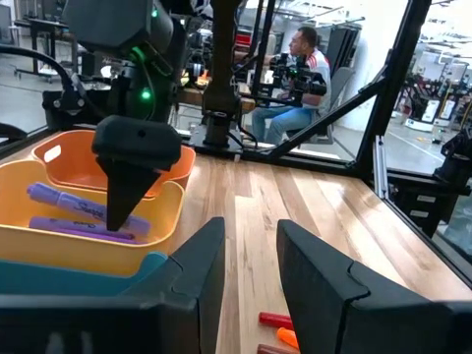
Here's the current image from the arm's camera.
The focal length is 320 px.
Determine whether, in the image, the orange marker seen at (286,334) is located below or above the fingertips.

below

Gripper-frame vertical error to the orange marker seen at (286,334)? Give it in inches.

down: 7.5

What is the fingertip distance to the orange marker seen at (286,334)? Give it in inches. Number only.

9.4

